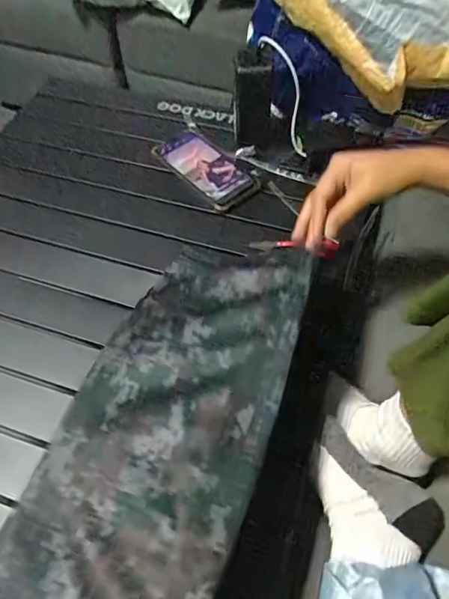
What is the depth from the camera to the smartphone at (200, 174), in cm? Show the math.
Opposite edges: (173, 139), (243, 200)
True span across the line of sight ≈ 13.8 cm
Span in the image = √((243 − 173)² + (200 − 139)²) = 93 px
Focal length ≈ 450 px
Distance = focal length × true span ÷ span in the image = 450 × 13.8 ÷ 93 = 66.8 cm
